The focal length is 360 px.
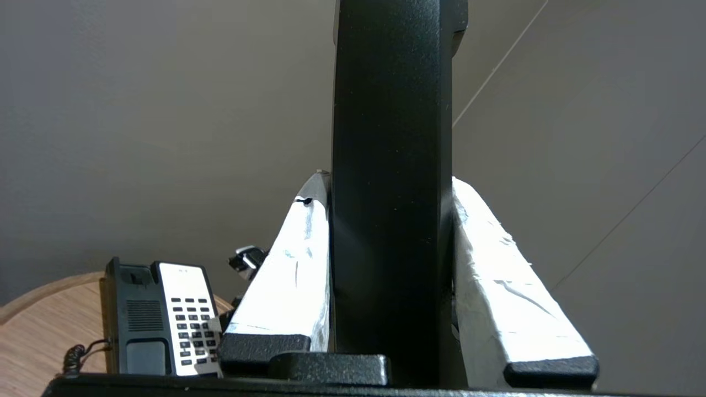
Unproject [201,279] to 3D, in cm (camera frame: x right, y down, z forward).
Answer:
(-28.3, 14.0, 65.6)

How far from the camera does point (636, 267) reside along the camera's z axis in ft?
2.531

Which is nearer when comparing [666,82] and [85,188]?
[85,188]

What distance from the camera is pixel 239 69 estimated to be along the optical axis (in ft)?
2.063

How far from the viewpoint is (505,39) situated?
1.012 m

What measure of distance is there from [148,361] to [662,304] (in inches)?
37.65

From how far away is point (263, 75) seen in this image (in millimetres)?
663

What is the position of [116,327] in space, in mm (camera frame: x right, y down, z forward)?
(-332, 173, 493)

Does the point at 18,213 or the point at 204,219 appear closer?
the point at 18,213

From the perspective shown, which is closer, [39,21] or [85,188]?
[39,21]

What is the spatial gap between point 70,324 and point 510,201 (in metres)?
0.974

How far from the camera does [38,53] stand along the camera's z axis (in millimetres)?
456

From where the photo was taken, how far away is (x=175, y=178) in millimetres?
674

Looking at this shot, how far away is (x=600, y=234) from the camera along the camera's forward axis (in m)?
0.827

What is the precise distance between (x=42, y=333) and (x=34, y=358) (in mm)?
39

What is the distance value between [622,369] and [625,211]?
343 millimetres

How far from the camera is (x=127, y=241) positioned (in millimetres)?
684
